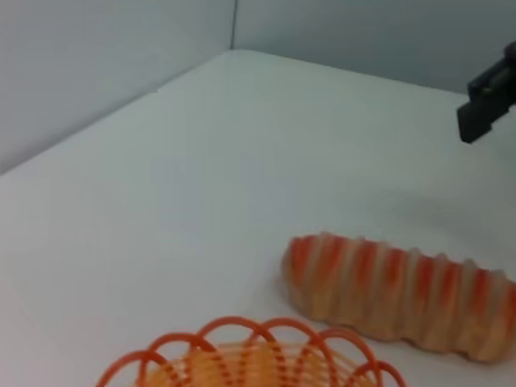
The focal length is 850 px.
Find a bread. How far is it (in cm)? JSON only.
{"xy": [412, 297], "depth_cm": 45.3}
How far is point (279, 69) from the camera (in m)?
0.888
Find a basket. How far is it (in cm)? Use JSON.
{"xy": [245, 370], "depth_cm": 38.5}
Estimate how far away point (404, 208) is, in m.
0.614
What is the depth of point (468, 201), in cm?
63.2
